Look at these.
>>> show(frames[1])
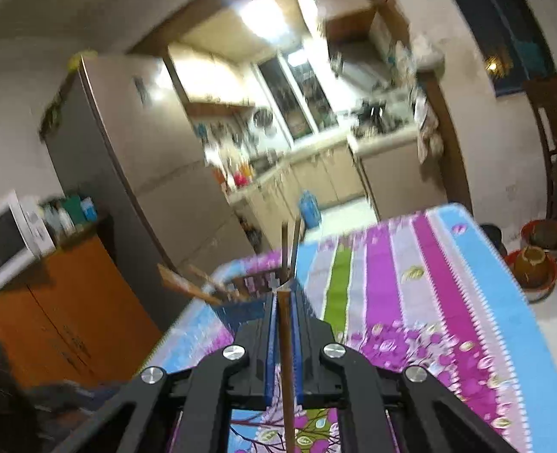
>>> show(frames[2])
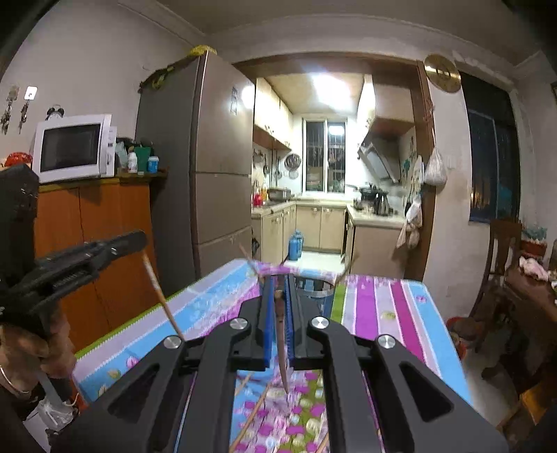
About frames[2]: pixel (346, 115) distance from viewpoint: 318 cm.
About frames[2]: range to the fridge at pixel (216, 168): 105 cm.
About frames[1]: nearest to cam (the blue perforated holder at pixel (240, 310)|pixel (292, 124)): The blue perforated holder at pixel (240, 310).
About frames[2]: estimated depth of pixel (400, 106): 136 cm.
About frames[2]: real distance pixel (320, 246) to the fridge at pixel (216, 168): 250 cm.
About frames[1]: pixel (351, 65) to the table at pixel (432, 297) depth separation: 162 cm.
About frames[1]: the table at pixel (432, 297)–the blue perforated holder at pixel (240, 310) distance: 30 cm.
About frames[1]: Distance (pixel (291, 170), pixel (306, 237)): 86 cm.
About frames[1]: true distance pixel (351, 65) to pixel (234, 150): 172 cm.
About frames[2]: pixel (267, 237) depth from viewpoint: 209 cm.
